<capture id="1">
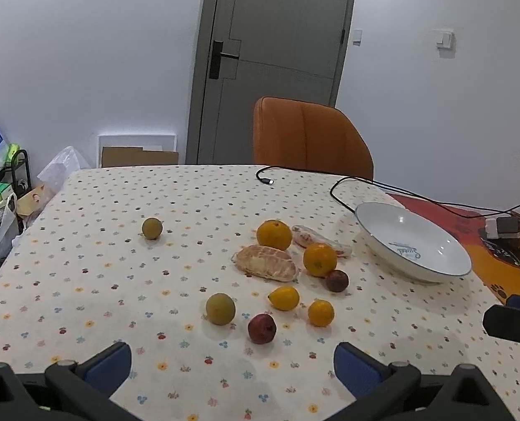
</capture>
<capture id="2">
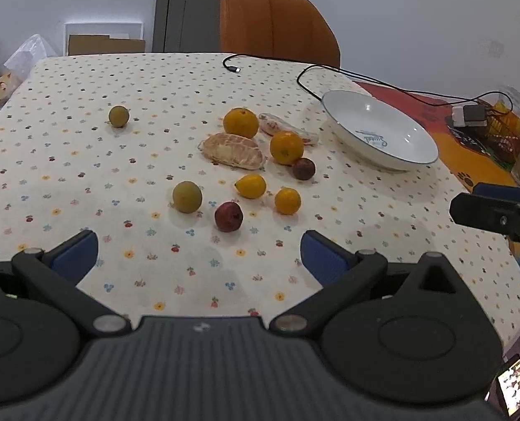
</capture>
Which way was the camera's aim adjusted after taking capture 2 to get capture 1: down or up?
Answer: up
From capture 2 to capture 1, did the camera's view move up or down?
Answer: up
